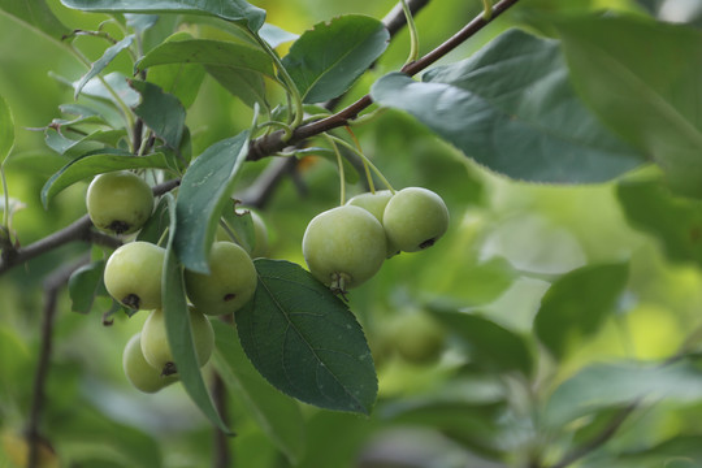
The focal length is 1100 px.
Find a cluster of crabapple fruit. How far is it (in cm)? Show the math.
Pixel: (146, 278)
Opposite edges: (112, 172), (203, 364)
Apparent size = √((203 - 112)² + (364 - 172)²) = 212 px
Actual size ≈ 6.0 cm
Distance from the camera = focal length × actual size / apparent size = 1100 × 6.0 / 212 = 31.1 cm
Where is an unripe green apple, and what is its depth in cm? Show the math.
Pixel: (343, 247)
Opposite edges: (313, 274), (375, 217)
Apparent size = √((375 - 313)² + (274 - 217)²) = 84 px
Actual size ≈ 2.5 cm
Distance from the camera = focal length × actual size / apparent size = 1100 × 2.5 / 84 = 32.7 cm
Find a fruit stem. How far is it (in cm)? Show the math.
Pixel: (341, 169)
Opposite edges: (330, 135), (345, 202)
Apparent size = √((345 - 330)² + (202 - 135)²) = 69 px
Actual size ≈ 2.2 cm
Distance from the camera = focal length × actual size / apparent size = 1100 × 2.2 / 69 = 35.1 cm
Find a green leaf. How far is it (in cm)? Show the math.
Pixel: (514, 113)
Opposite edges: (389, 74), (644, 160)
Apparent size = √((644 - 389)² + (160 - 74)²) = 269 px
Actual size ≈ 6.8 cm
Distance from the camera = focal length × actual size / apparent size = 1100 × 6.8 / 269 = 27.8 cm
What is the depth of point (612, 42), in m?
0.261
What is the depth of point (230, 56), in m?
0.326
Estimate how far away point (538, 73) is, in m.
0.279
